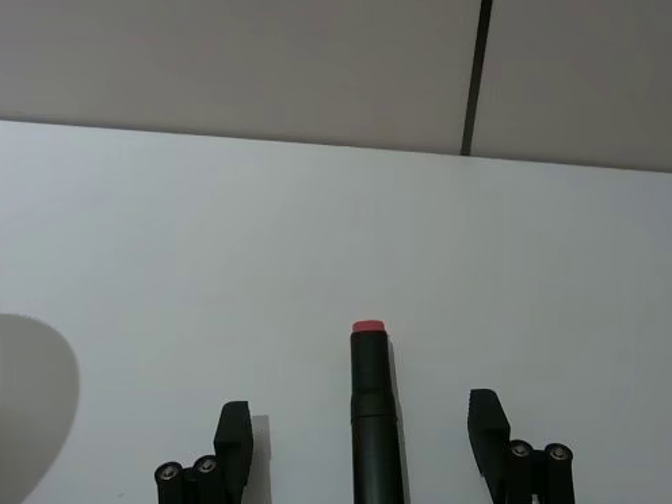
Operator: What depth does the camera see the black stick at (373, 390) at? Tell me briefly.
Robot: The z-distance from the camera to the black stick at (373, 390) is 0.173 metres.
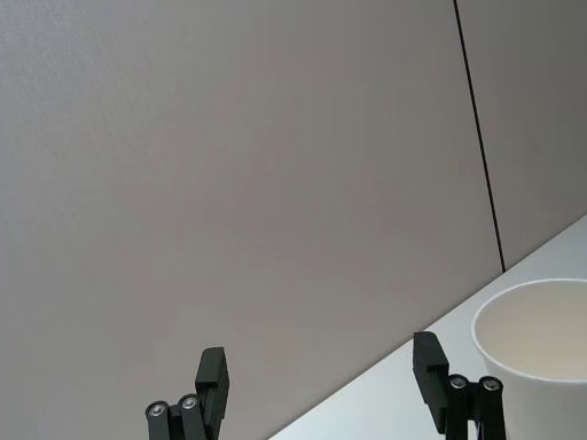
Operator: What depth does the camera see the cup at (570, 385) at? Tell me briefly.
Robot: The z-distance from the camera to the cup at (570, 385) is 0.199 metres.
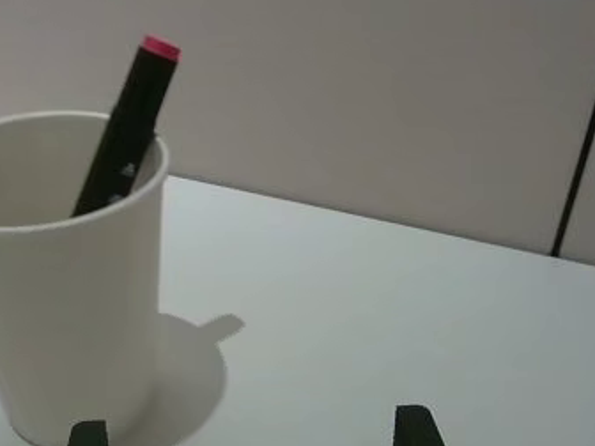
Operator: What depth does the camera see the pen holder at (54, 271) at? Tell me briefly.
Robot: The z-distance from the camera to the pen holder at (54, 271) is 0.229 metres.
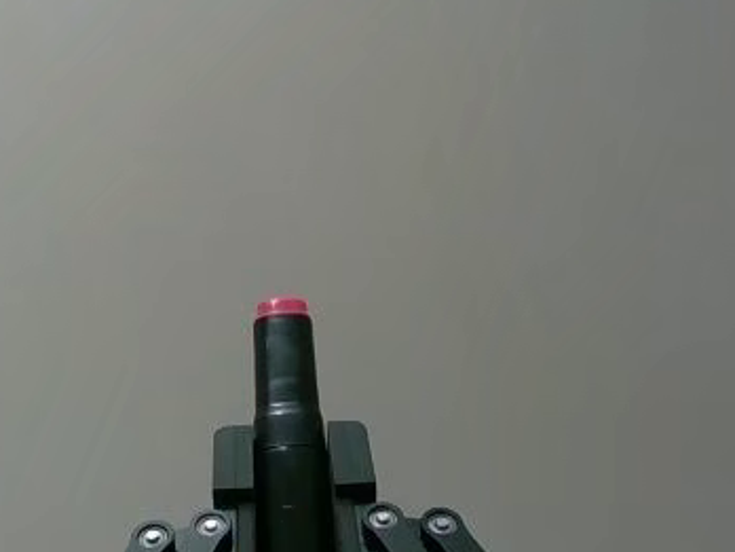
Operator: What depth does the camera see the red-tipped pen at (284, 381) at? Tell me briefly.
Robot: The z-distance from the camera to the red-tipped pen at (284, 381) is 0.156 metres.
